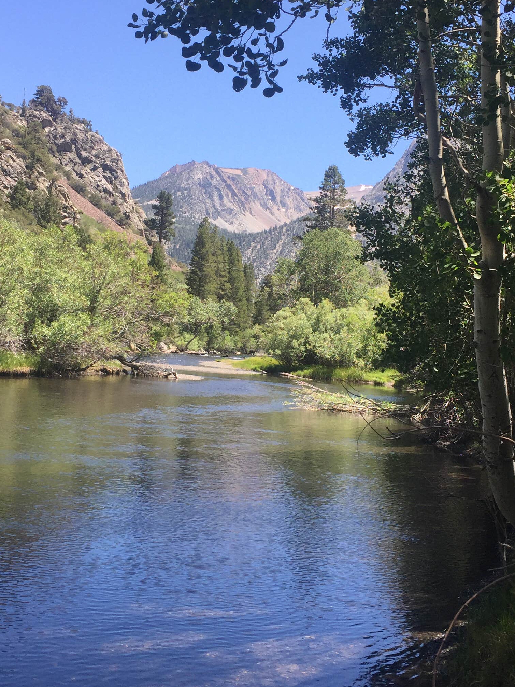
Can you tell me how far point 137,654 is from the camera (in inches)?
381

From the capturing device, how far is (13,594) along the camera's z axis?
11.5 m

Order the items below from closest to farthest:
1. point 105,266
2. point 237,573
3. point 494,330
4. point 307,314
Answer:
point 494,330 < point 237,573 < point 105,266 < point 307,314

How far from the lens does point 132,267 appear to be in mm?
60464

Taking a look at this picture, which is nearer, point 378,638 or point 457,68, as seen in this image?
point 378,638

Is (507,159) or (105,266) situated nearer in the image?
(507,159)

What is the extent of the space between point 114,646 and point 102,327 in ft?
152

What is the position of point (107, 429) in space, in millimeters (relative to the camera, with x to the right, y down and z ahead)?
(-5631, 3227, 29097)

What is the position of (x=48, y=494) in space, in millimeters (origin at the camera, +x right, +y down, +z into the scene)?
(-4920, 3541, 18227)

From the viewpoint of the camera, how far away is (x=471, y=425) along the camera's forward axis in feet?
43.4

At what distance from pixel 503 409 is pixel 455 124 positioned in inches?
412

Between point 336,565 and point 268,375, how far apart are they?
57.8m

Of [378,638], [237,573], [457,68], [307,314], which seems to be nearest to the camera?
[378,638]

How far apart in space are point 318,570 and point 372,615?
2.36m

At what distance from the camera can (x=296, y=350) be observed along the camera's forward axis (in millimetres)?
70352

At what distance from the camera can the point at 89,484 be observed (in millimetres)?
19657

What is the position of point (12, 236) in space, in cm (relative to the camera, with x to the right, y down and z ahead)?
(-1749, -765, 5500)

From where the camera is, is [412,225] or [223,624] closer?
[223,624]

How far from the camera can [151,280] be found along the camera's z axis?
6507cm

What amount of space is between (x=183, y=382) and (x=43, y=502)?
3954 centimetres

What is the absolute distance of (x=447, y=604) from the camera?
11.7m

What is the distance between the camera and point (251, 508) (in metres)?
18.2

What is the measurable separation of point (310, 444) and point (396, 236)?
46.2ft
